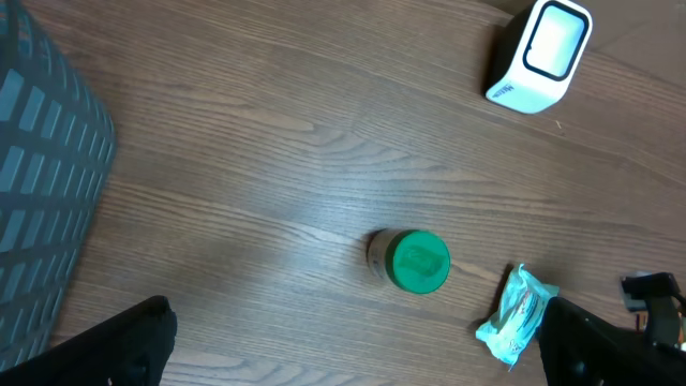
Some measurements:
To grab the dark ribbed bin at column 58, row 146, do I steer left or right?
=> Left
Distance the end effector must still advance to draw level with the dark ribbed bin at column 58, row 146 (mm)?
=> 170 mm
